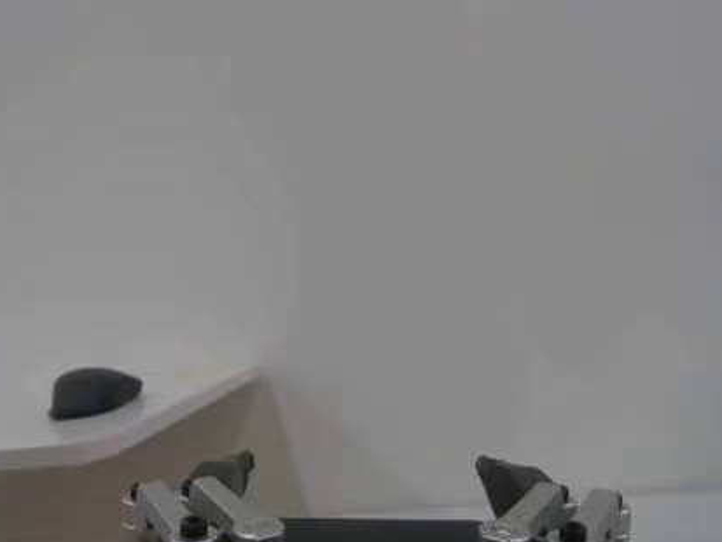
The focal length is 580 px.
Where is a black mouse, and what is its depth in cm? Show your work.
Position in the image: (91, 389)
Edge pixels: (53, 393), (138, 393)
Size in pixels = 138 - 53 = 85 px
Actual size ≈ 7.8 cm
Distance from the camera = focal length * actual size / size in pixels = 580 * 7.8 / 85 = 53.2 cm
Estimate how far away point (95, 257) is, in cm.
74.9
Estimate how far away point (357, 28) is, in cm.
65.6
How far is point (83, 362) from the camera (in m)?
0.774
